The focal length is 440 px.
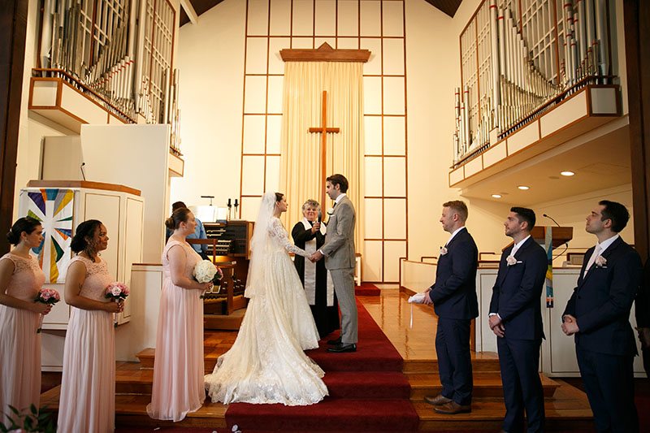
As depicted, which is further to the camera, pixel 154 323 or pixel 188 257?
pixel 154 323

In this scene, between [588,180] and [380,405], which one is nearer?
[380,405]

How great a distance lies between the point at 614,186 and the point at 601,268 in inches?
199

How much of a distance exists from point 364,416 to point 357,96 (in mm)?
8206

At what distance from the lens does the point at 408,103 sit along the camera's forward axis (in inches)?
401

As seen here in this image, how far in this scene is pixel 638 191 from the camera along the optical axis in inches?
133

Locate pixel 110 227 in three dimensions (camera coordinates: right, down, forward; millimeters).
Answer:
(-1961, 104, 3988)

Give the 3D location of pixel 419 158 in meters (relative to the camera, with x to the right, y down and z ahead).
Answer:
(2.19, -1.33, 10.06)

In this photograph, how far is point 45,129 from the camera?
5.14 meters

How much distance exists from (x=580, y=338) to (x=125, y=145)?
16.0 ft

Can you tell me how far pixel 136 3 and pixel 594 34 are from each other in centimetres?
641

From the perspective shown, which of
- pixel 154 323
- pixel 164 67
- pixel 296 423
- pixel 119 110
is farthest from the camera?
pixel 164 67

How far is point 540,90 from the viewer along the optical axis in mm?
5645

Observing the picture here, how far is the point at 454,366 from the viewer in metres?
3.12

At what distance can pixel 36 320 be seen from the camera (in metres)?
2.89

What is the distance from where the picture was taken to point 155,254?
16.3 ft

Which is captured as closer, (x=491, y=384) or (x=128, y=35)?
(x=491, y=384)

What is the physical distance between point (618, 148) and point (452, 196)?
5031mm

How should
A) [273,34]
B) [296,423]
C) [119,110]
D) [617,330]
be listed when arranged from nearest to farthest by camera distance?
1. [617,330]
2. [296,423]
3. [119,110]
4. [273,34]

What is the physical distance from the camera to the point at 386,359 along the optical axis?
381cm

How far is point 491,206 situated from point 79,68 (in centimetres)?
829

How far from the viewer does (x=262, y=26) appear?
10398 mm

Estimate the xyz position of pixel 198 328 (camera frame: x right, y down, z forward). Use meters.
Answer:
(-0.93, 0.82, 3.20)
